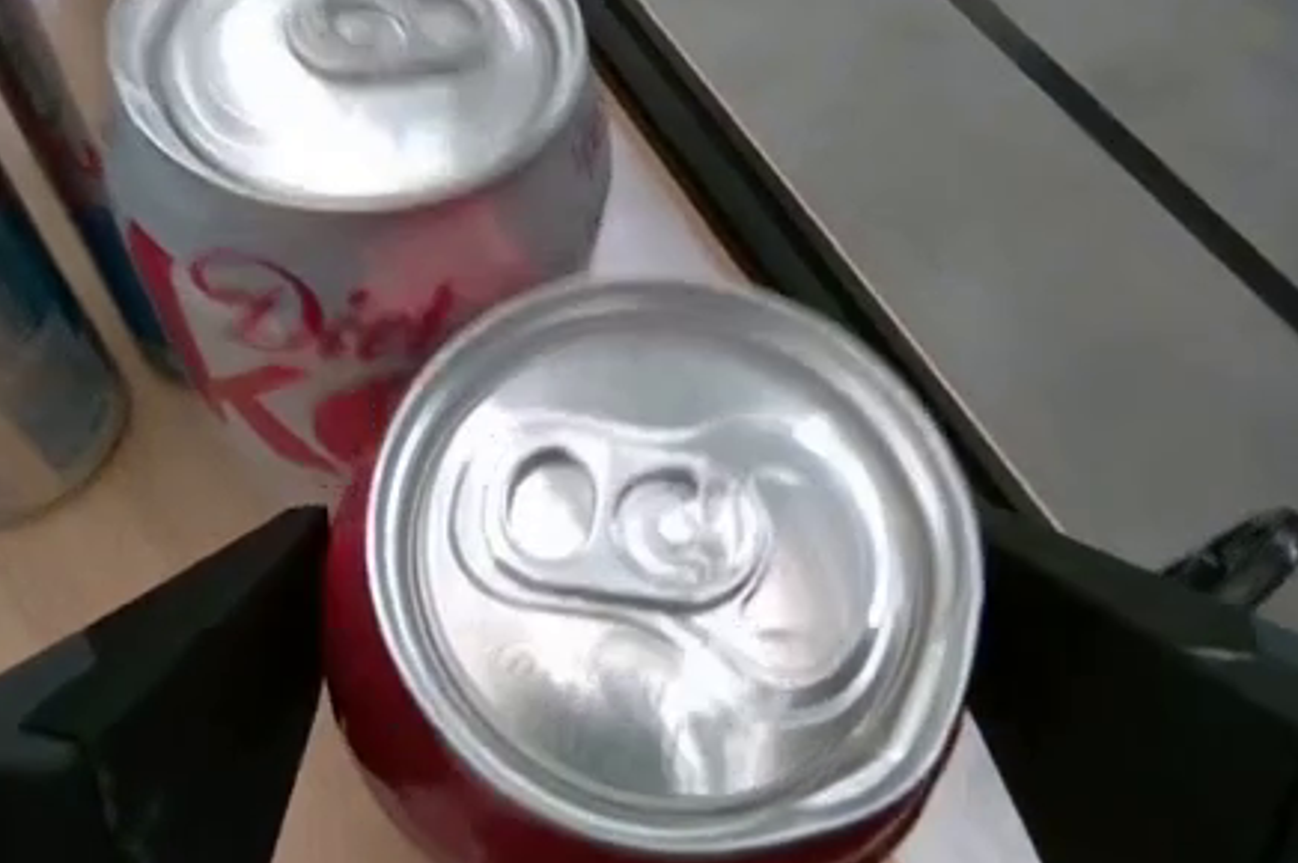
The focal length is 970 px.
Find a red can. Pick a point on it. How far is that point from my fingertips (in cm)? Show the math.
Where the fingertips would meet: at (626, 566), depth ~ 10.9 cm
Red can: at (650, 566), depth ~ 8.4 cm
Ahead = object depth - fingertip depth = 8.4 - 10.9 = -2.5 cm
Right of the fingertips ~ 0.0 cm
Down from the fingertips ~ -0.4 cm
Straight-line distance = sqrt(ahead**2 + right**2 + down**2) = sqrt((-2.5)**2 + 0.0**2 + (-0.4)**2) = 2.5 cm
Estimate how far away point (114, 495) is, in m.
0.213
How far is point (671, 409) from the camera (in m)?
0.092
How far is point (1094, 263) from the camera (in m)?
1.490
